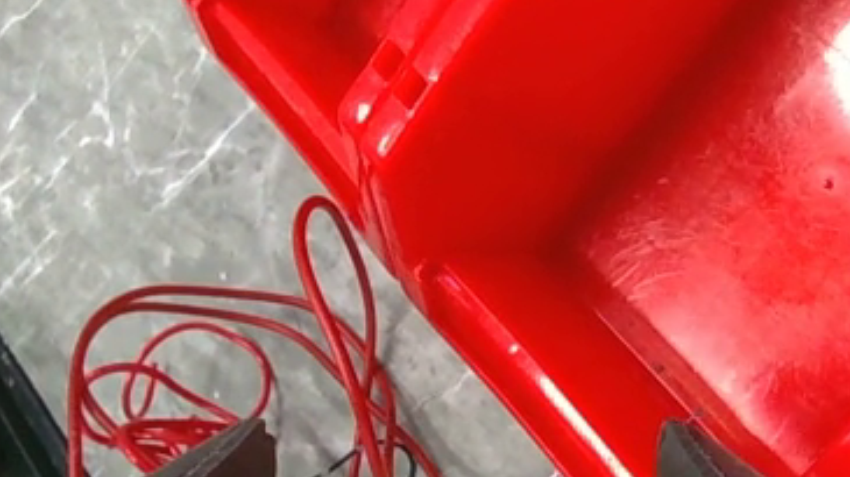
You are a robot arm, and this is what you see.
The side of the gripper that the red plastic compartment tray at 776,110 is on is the right.
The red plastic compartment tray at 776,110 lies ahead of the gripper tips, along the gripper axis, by 10.2 centimetres.
